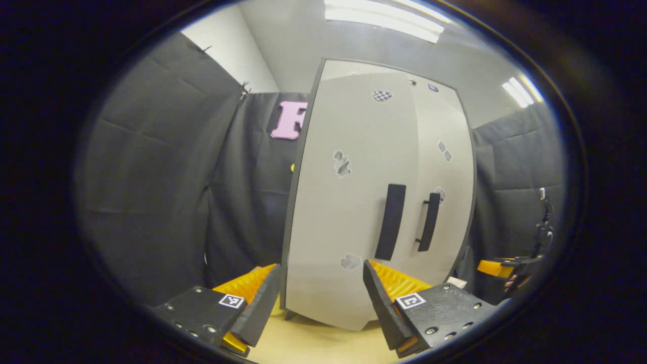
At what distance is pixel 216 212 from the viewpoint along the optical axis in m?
0.819

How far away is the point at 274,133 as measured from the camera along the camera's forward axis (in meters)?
0.950

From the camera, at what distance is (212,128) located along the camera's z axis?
2.520 ft

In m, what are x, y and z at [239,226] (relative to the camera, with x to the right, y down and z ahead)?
(-0.496, 0.283, 0.836)

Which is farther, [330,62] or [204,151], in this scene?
[204,151]

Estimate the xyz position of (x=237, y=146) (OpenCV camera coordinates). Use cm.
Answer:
(-54.7, -27.2, 89.5)

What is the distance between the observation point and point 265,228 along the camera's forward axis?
86.4cm

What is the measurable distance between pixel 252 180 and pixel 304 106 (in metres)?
0.643

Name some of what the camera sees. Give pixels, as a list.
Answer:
- grey shoe cabinet (349,202)
- black handle (390,221)

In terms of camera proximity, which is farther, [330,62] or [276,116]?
[276,116]

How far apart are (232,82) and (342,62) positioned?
90.7 cm

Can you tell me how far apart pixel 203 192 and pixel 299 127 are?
2.473ft

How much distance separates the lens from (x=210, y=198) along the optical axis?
81.2 cm

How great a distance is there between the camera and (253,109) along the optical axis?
0.971m

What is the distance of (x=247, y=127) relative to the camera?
94.3cm

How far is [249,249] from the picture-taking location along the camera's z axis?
2.746 feet

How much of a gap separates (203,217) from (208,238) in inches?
6.75
